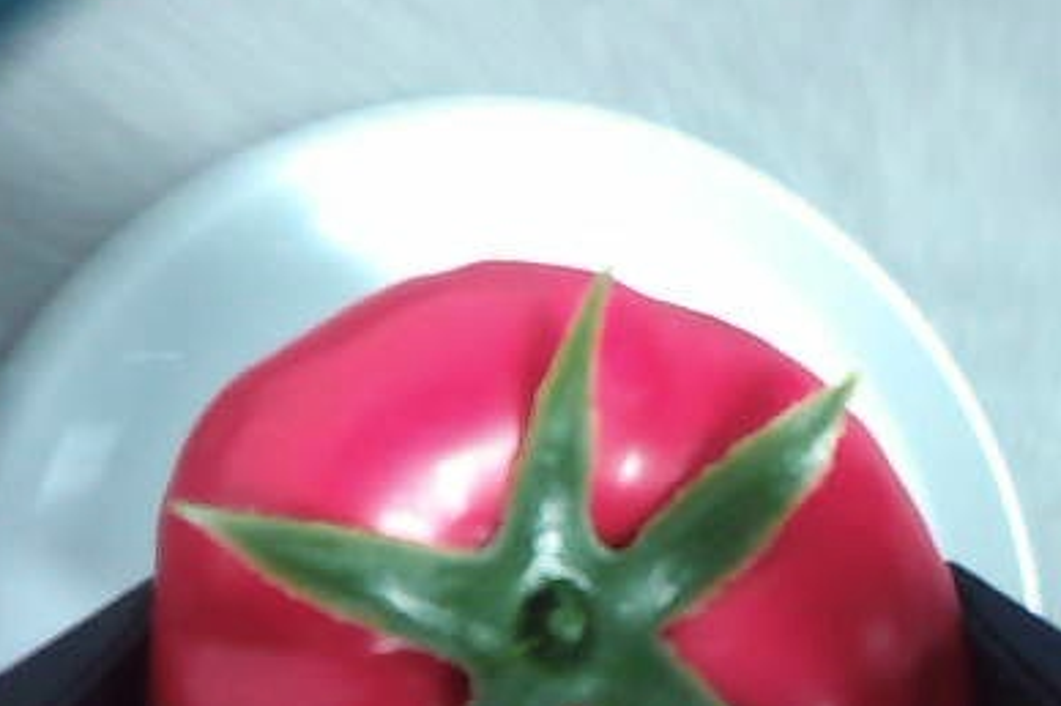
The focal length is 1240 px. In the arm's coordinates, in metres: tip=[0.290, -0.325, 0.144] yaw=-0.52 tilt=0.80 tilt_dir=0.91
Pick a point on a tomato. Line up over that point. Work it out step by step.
Tomato: at (553, 638)
Going straight down, the gripper lands at: (569, 606)
Offset right in the picture ~ -0.004 m
Offset up in the picture ~ -0.007 m
Picture right, in the arm's axes = (cos(yaw), sin(yaw)) = (cos(-0.52), sin(-0.52)) = (0.868, -0.497)
Picture up, in the arm's axes = (-sin(yaw), cos(yaw)) = (0.497, 0.868)
Move = offset right * picture right + offset up * picture up = -0.004 * (0.868, -0.497) + (-0.007) * (0.497, 0.868) = (-0.007, -0.004) m
Target = tip + move = (0.290, -0.325) + (-0.007, -0.004) = (0.283, -0.329) m
Length of the move = sqrt((-0.007)**2 + (-0.004)**2) = 0.008 m
Lined up to begin with (within 0.02 m)? 0.008 < 0.02, so yes
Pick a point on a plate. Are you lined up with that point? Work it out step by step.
Plate: at (105, 362)
Going straight down, the gripper lands at: (569, 606)
Offset right in the picture ~ -0.068 m
Offset up in the picture ~ 0.059 m
Picture right, in the arm's axes = (cos(yaw), sin(yaw)) = (cos(-0.52), sin(-0.52)) = (0.868, -0.497)
Picture up, in the arm's axes = (-sin(yaw), cos(yaw)) = (0.497, 0.868)
Move = offset right * picture right + offset up * picture up = -0.068 * (0.868, -0.497) + 0.059 * (0.497, 0.868) = (-0.030, 0.085) m
Target = tip + move = (0.290, -0.325) + (-0.030, 0.085) = (0.260, -0.240) m
Length of the move = sqrt((-0.030)**2 + 0.085**2) = 0.090 m
Lined up (within 0.02 m)? 0.090 >= 0.02, so no
